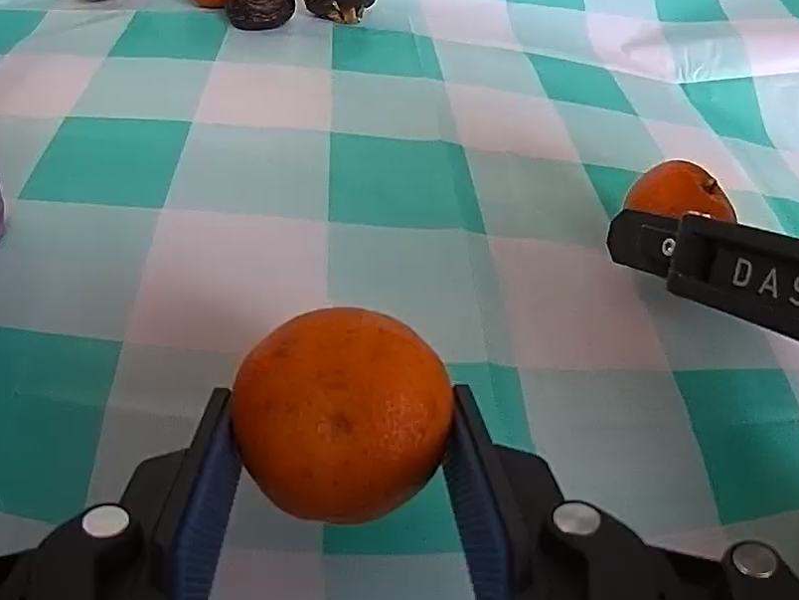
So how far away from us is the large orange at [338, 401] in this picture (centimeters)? It's about 9.9 cm away.
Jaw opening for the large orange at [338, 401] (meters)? I'd estimate 0.039 m.
